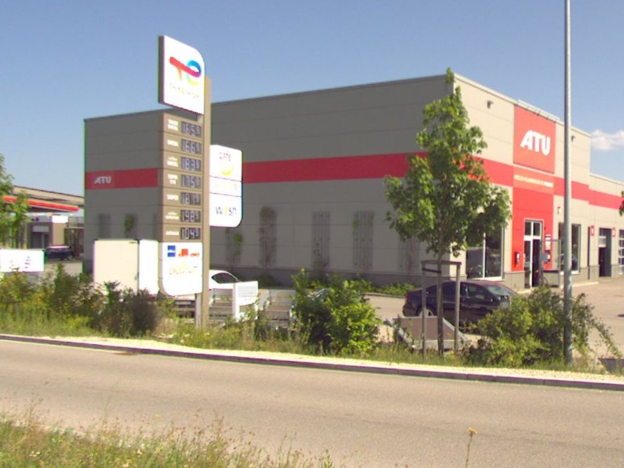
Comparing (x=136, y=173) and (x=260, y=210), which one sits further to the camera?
(x=136, y=173)

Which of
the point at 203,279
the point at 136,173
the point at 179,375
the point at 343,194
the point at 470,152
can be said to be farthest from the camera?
the point at 136,173

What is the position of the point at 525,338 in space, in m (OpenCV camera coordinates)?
(3.44, 1.65, 10.86)

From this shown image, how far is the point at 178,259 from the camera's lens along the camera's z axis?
1585cm

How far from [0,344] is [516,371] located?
10.7m

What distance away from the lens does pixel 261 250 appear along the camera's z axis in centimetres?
3493

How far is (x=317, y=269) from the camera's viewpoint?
1282 inches

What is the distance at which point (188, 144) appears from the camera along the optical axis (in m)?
16.2

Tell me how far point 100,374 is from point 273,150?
24641mm

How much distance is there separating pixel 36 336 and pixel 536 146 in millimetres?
26430

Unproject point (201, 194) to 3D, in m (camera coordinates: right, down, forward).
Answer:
(-2.41, -0.87, 16.54)

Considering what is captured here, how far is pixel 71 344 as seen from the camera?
1412 centimetres

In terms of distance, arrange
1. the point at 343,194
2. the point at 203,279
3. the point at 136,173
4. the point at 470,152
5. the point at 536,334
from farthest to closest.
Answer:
the point at 136,173 > the point at 343,194 > the point at 203,279 > the point at 470,152 > the point at 536,334

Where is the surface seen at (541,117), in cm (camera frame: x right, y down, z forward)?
(1197, -593, 3526)

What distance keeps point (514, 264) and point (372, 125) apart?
31.5ft

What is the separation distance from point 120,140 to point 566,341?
34.1 meters

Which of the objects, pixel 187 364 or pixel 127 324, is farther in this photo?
pixel 127 324

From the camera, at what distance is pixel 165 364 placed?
1169cm

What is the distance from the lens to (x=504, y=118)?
3187 cm

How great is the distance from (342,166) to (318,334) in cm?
1803

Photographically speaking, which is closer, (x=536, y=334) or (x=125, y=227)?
(x=536, y=334)

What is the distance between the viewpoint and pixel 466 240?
12.9 metres

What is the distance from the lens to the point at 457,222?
1266cm
